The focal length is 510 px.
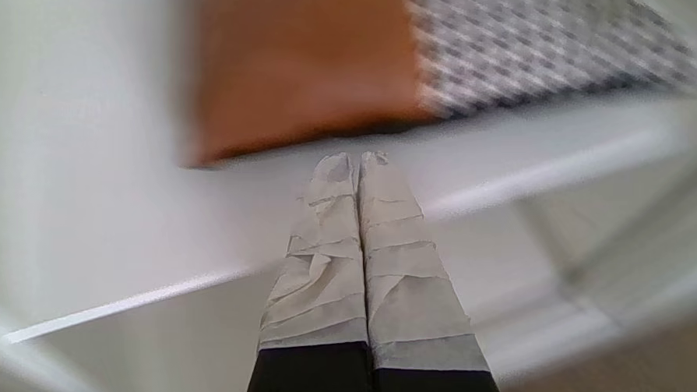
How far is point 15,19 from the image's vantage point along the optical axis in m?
0.512

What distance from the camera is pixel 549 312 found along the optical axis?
0.929 metres

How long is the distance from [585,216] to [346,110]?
0.597 m

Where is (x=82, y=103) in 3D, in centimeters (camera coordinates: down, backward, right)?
(-8.9, -46.6, -25.4)

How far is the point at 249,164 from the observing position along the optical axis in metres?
0.451

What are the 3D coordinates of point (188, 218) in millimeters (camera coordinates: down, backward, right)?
(19, -417, -134)

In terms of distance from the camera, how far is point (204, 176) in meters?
0.440

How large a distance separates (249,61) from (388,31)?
0.113 meters

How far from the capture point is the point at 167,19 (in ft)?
1.770

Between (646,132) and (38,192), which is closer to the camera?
(38,192)

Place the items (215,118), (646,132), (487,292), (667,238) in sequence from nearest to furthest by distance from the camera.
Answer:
(215,118)
(646,132)
(667,238)
(487,292)

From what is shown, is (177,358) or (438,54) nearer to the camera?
(438,54)

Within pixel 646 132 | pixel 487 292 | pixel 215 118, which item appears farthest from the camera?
pixel 487 292

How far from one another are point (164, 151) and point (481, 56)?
11.17 inches

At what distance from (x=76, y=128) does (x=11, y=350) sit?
20.0cm

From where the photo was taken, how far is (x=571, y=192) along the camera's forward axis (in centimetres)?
86.5

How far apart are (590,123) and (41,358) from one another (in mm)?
552

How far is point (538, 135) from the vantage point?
513 mm

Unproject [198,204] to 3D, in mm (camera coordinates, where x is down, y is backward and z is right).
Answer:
(7, -425, -129)

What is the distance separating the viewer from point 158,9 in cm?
54.5

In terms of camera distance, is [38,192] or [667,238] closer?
[38,192]

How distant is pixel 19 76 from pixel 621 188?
0.787 meters

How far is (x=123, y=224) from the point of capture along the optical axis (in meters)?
0.407
